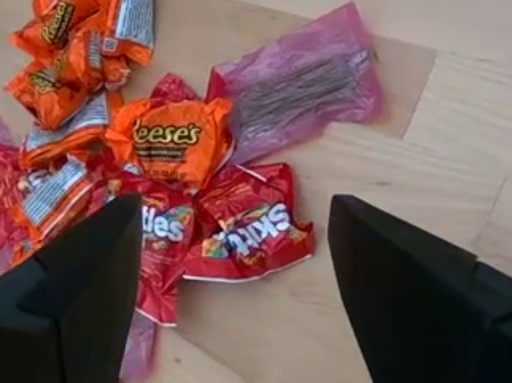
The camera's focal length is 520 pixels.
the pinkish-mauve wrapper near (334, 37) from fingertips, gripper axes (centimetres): right by 6.5; up by 0.1; forward by 17.7
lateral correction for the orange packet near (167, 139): left
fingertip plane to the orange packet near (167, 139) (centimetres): 16.4
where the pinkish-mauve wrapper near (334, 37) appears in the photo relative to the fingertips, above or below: above
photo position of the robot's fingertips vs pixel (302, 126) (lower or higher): lower
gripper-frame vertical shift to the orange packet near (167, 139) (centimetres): down by 5.2
